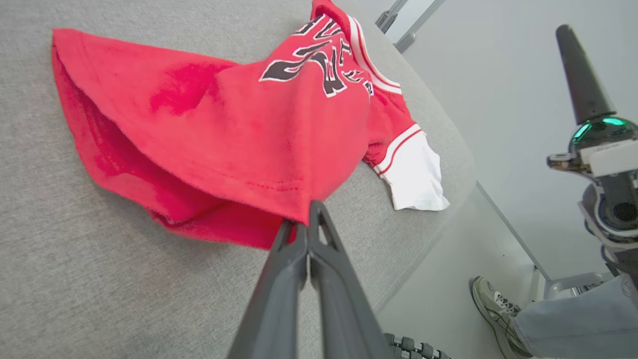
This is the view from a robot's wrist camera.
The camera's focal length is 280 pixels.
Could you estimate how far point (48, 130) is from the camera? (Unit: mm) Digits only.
165
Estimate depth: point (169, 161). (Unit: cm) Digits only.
14.2
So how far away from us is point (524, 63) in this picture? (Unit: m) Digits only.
0.947
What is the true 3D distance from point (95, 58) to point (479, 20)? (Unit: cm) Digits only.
117.8
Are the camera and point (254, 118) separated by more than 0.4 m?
Nope.
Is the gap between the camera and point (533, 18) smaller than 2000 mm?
Yep.
